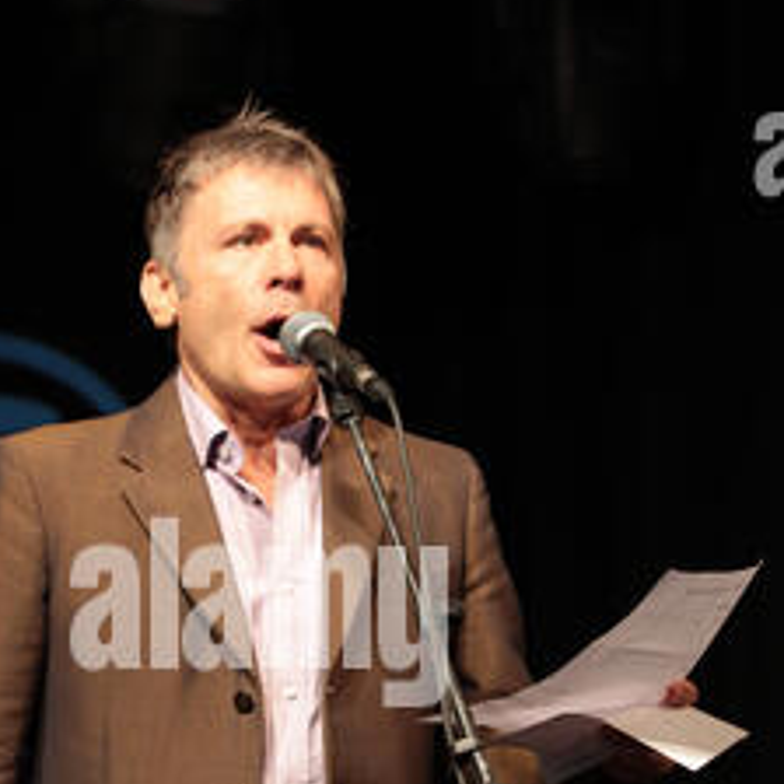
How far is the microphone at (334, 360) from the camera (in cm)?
437.7
